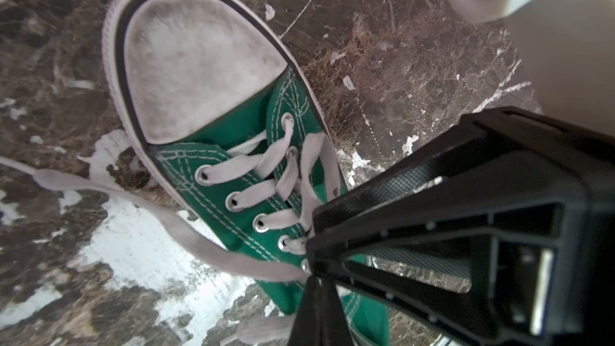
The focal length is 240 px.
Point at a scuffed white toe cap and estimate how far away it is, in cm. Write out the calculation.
Pixel: (200, 60)
Endpoints: (130, 95), (244, 18)
Apparent size = √((244 - 130)² + (95 - 18)²) = 138 px
Real size ≈ 5.5 cm
Distance from the camera = focal length × real size / apparent size = 240 × 5.5 / 138 = 9.6 cm
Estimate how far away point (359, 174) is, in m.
0.196
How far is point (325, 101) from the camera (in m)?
0.173
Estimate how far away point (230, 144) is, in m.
0.114
